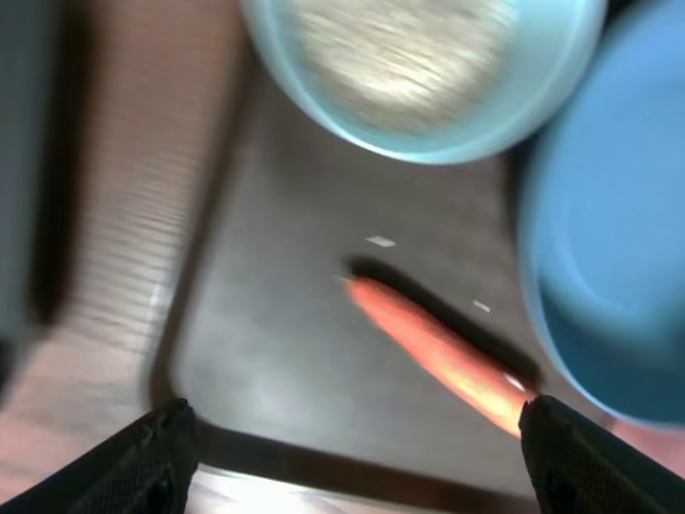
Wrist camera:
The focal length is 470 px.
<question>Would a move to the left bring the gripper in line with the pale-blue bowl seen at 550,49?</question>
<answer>no</answer>
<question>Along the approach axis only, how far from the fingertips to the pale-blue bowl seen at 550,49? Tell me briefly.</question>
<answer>Approximately 12.1 cm.</answer>
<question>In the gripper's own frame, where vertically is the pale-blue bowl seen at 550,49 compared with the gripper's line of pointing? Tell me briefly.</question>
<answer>That's 6.6 cm up, gripper frame.</answer>
